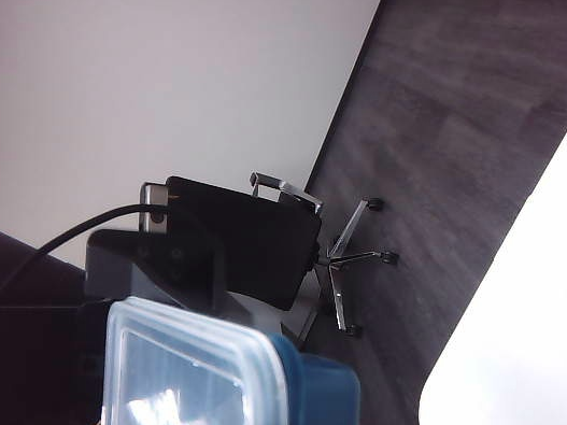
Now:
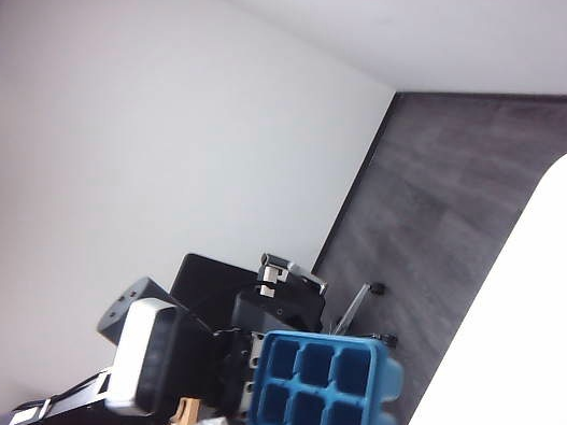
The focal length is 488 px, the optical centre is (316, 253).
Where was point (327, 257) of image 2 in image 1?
[320, 174]
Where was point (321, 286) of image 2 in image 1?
[316, 205]
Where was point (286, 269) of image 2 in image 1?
[278, 189]
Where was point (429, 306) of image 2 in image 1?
[432, 220]
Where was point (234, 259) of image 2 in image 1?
[220, 181]
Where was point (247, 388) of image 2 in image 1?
moved
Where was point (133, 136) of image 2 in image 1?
[99, 48]
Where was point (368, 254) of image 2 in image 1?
[364, 168]
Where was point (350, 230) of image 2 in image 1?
[343, 144]
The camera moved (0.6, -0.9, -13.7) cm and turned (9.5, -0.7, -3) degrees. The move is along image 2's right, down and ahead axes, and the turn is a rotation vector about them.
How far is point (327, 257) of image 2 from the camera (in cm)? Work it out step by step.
In image 1: (320, 174)
Lens distortion: small
Corrected for the turn = (320, 174) rotated by (-9.5, 0.7, 3) degrees = (328, 256)
Parallax in x = 328 - 327 = 1 px, too small to triangulate
Depth ~ 382.2 cm
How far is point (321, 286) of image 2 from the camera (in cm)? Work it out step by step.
In image 1: (316, 205)
Lens distortion: small
Corrected for the turn = (316, 205) rotated by (-9.5, 0.7, 3) degrees = (322, 286)
Parallax in x = 322 - 321 = 1 px, too small to triangulate
Depth ~ 278.0 cm
